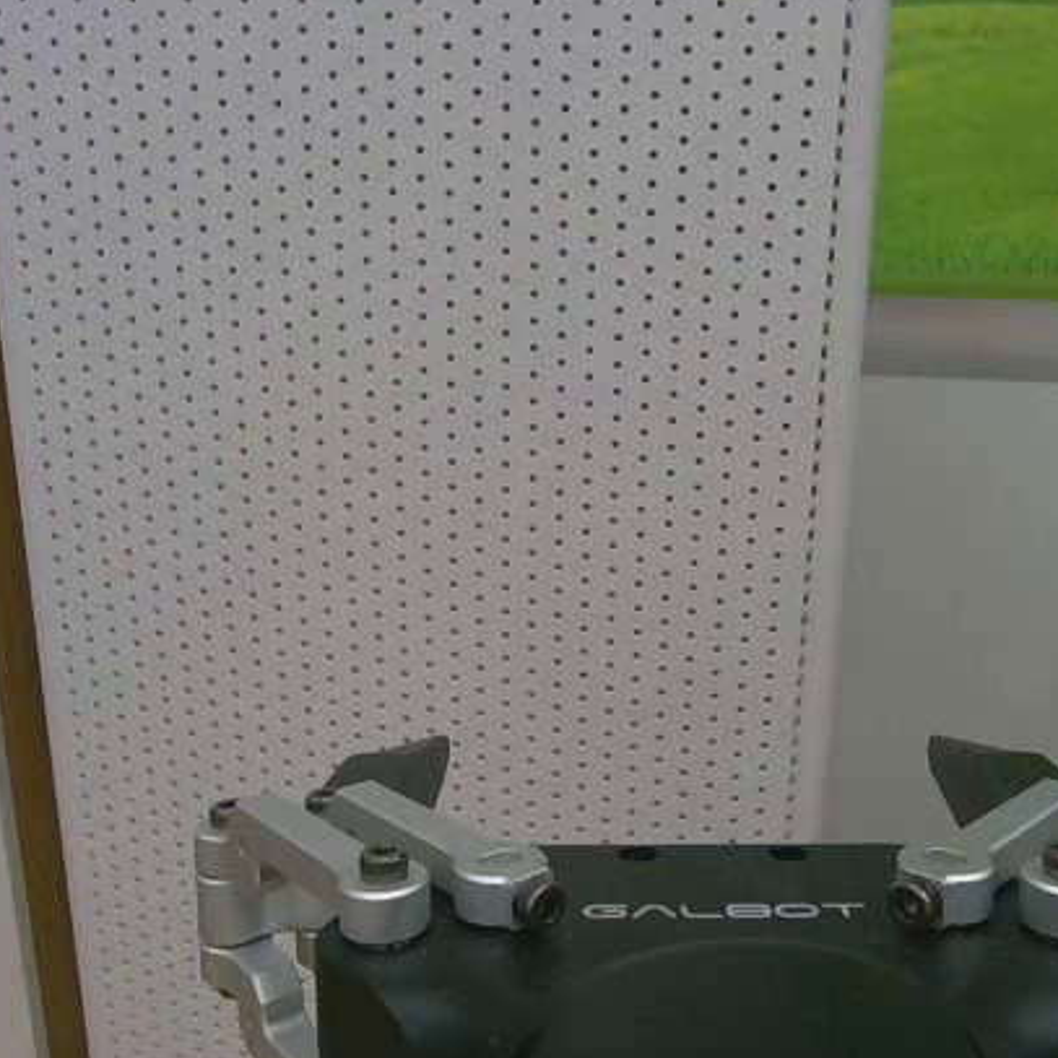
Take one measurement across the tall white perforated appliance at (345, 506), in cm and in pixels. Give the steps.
Actual span: about 53.4 cm
Opposite edges: (24, 506), (843, 506)
Apparent span = 843 - 24 = 819 px
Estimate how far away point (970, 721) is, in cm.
118.6
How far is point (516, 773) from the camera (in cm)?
68.5
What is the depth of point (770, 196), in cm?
57.5
